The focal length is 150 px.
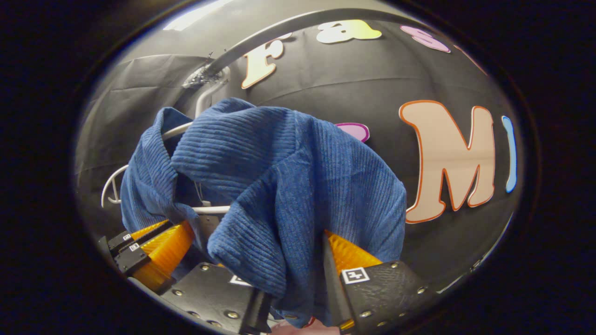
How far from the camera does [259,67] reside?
417 millimetres

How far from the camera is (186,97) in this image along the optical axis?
19.04 inches

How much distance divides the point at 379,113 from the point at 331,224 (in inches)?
11.13

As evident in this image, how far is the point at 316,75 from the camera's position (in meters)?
0.326

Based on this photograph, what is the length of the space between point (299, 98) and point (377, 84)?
20.9 centimetres

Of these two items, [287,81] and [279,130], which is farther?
[287,81]

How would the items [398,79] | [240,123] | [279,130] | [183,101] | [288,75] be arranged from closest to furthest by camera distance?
[240,123], [279,130], [398,79], [288,75], [183,101]

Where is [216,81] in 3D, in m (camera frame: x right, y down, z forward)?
(-0.087, -0.107, 0.111)

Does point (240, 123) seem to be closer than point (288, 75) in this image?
Yes

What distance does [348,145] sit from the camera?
5.05 inches

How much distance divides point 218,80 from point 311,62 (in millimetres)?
357

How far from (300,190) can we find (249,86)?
53.5 centimetres

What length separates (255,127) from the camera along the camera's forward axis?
0.103 meters

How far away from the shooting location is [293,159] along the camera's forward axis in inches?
4.47

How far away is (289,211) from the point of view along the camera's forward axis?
0.105 meters

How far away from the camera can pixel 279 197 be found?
106 millimetres

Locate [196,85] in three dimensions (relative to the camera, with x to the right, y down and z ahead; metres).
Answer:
(-0.124, -0.116, 0.118)

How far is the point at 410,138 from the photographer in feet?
0.789

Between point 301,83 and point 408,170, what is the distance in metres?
0.370

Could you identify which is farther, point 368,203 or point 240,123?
point 368,203

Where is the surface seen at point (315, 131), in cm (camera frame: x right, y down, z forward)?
(1.5, -4.0, 12.9)

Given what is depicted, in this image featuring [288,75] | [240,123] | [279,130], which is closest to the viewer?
[240,123]

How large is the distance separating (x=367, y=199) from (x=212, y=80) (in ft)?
0.707
